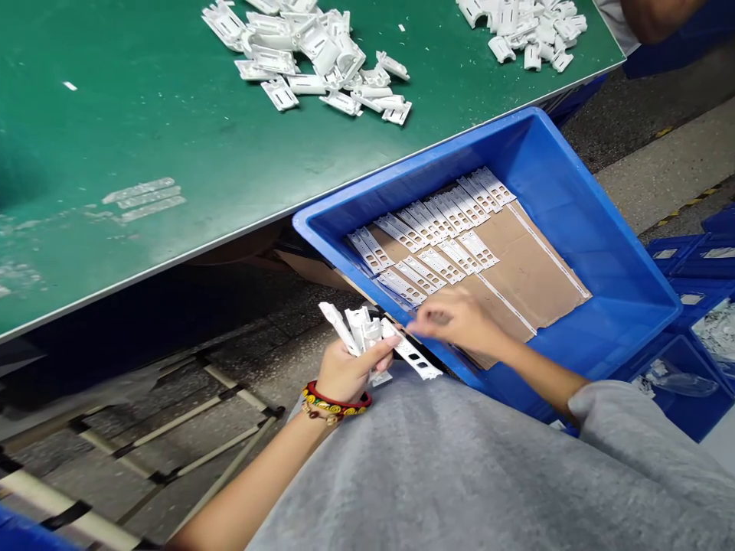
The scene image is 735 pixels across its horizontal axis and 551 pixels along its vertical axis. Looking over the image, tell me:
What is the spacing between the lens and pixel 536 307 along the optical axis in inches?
19.81

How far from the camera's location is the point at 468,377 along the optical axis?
32.2 cm

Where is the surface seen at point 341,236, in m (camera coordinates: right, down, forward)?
(-0.043, -0.095, 0.503)

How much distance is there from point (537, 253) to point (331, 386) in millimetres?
506

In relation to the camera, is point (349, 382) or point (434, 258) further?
point (434, 258)

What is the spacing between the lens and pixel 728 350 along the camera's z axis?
62.8 centimetres

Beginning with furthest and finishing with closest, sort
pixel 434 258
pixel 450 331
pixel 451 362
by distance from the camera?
1. pixel 434 258
2. pixel 451 362
3. pixel 450 331

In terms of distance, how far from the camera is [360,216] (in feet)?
1.643

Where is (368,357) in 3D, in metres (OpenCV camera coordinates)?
(0.002, 0.109, 0.269)

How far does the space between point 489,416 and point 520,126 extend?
526 millimetres

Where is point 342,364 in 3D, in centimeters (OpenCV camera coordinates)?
(-2.3, 11.9, 27.8)

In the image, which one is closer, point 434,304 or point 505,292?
point 434,304

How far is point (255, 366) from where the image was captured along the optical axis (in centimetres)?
141.4

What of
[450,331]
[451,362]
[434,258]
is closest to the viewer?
[450,331]

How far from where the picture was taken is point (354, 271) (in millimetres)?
326

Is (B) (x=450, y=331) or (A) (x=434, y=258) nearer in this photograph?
(B) (x=450, y=331)

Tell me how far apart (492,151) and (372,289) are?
416 millimetres

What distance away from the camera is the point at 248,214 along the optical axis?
13.14 inches

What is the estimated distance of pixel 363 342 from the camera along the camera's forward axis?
27.2cm

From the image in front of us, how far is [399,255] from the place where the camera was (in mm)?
506

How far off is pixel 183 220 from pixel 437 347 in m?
0.339

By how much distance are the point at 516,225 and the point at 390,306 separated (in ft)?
1.262

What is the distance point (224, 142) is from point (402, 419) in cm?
43.4
